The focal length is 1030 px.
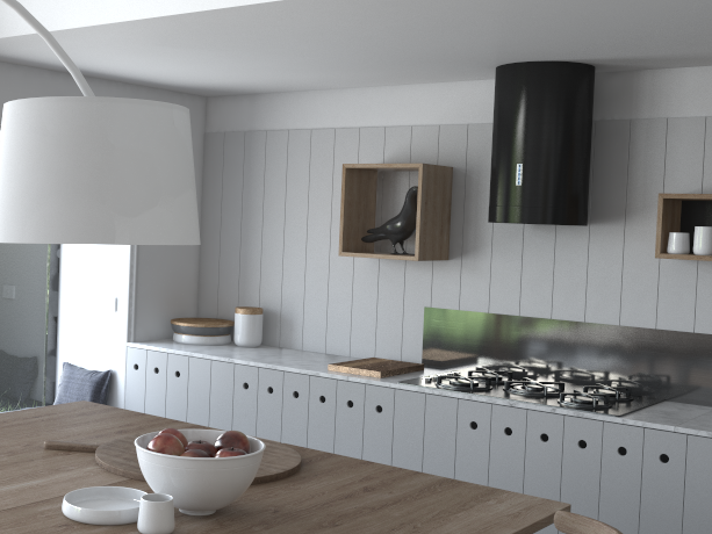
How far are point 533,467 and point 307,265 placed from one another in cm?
181

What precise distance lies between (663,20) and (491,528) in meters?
1.87

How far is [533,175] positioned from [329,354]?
161 centimetres

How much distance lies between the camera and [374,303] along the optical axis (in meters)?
5.30

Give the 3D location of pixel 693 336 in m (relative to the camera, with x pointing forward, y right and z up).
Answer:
(4.47, 1.39, -0.28)

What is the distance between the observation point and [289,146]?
5583mm

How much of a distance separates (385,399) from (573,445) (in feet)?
2.81

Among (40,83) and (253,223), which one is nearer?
(40,83)

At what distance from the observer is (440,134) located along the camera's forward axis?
5.09m

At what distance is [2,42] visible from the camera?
4.12 meters

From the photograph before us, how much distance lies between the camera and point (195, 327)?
5520 mm

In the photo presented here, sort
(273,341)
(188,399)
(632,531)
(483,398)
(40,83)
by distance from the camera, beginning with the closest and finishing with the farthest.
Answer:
1. (632,531)
2. (483,398)
3. (40,83)
4. (188,399)
5. (273,341)

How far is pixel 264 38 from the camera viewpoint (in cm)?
395

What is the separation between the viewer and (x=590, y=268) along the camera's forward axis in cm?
470

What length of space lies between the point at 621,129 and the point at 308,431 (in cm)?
194

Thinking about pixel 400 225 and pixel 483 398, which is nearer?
pixel 483 398

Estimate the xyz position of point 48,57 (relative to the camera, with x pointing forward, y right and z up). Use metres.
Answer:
(4.51, -1.39, 0.95)

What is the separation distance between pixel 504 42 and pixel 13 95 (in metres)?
2.33

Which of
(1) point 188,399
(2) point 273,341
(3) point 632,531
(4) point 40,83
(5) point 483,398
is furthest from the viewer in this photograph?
(2) point 273,341

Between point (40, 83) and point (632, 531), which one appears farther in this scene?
point (40, 83)

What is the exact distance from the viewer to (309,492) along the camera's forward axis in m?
2.68

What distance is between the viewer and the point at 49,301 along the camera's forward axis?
575 centimetres

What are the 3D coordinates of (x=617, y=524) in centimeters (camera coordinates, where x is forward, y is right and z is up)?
(407, 98, -98)
